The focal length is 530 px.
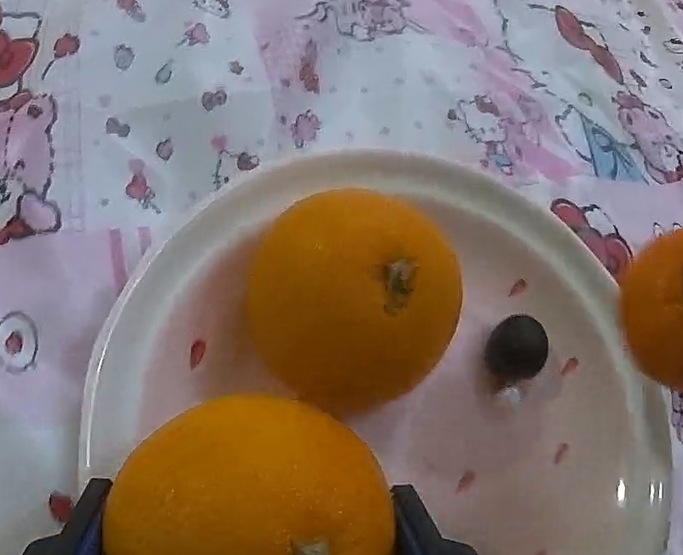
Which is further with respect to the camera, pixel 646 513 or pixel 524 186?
pixel 524 186

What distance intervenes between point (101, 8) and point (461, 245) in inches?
6.71

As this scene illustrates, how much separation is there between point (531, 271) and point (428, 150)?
0.063m

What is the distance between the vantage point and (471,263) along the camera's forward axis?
0.195 metres

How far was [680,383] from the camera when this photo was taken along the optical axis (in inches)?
4.67

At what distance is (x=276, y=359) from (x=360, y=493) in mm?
55

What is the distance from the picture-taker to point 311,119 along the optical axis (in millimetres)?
195

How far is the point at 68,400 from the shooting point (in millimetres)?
131

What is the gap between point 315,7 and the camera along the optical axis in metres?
0.214

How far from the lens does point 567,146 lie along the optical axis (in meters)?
0.236

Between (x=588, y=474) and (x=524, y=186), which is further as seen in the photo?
(x=524, y=186)

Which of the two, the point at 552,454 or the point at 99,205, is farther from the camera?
the point at 552,454

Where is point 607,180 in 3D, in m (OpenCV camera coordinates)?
(0.133, -0.052, 0.235)

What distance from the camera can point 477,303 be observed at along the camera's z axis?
194 mm

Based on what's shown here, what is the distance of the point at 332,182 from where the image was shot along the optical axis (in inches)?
6.82

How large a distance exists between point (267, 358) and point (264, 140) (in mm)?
82

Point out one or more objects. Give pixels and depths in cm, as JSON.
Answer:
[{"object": "white plate", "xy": [622, 427], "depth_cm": 17.6}, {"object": "small dark fruit", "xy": [518, 346], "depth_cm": 18.0}, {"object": "large orange", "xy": [247, 534], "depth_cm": 7.8}]

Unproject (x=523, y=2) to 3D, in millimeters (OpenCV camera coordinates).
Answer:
(119, -174, 284)
